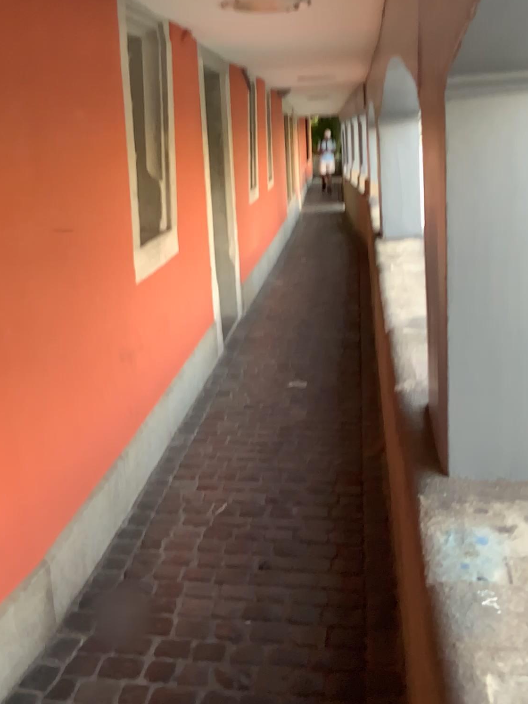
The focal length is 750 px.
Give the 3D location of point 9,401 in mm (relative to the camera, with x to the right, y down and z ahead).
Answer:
(-674, 130, 1968)

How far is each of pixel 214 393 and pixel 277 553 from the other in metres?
1.73

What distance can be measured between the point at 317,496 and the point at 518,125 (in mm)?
1808

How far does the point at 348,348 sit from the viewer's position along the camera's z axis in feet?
16.1

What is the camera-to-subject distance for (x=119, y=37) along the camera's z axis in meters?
2.87

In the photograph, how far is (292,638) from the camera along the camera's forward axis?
2119 mm

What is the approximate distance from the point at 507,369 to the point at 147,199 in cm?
214

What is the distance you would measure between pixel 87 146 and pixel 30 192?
0.51m

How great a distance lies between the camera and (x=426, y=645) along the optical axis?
4.34 feet

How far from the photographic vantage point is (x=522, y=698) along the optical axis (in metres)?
1.06

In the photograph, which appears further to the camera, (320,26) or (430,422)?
(320,26)

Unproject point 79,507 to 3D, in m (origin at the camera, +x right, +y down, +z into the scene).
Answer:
(-0.60, 0.50, 2.44)

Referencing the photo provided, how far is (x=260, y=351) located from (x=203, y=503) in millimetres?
2081

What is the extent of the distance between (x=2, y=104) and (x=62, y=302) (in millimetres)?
647

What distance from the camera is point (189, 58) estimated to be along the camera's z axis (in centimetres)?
409

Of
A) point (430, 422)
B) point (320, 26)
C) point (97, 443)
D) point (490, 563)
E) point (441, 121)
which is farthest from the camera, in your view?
point (320, 26)

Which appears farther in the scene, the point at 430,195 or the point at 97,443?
the point at 97,443

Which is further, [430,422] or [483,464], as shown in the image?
[430,422]

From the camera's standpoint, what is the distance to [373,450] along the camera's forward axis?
331 cm

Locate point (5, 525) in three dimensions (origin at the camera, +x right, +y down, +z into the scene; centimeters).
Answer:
(-68, 45, 196)

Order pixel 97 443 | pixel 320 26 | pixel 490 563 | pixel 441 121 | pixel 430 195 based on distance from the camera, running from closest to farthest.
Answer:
pixel 490 563
pixel 441 121
pixel 430 195
pixel 97 443
pixel 320 26

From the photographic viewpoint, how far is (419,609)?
1410 millimetres

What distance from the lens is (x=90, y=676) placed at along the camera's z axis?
2002mm
